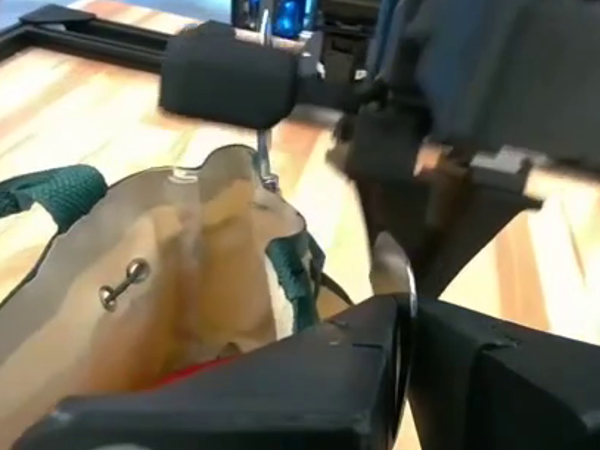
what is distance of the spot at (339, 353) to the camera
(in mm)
about 61 millimetres

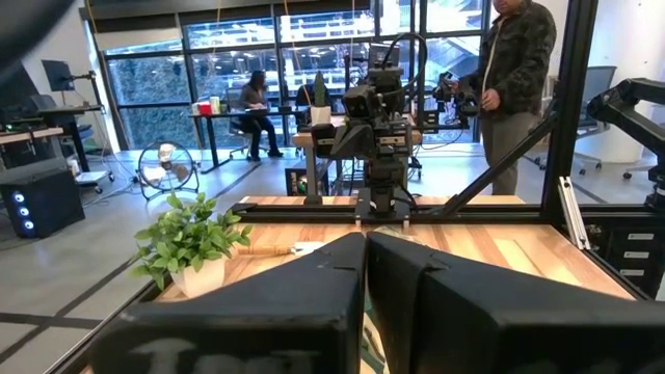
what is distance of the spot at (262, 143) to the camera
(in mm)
about 4689 millimetres

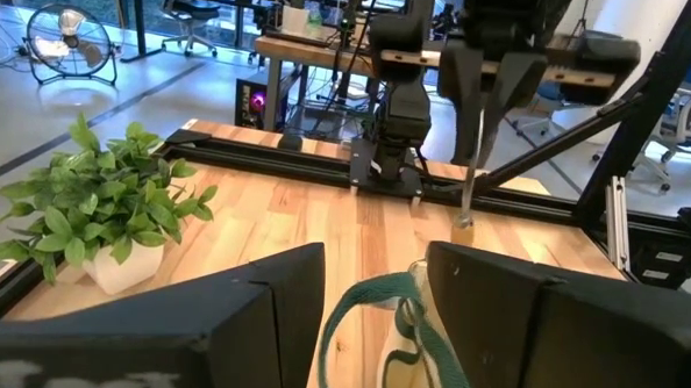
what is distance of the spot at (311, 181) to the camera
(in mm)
about 643 millimetres

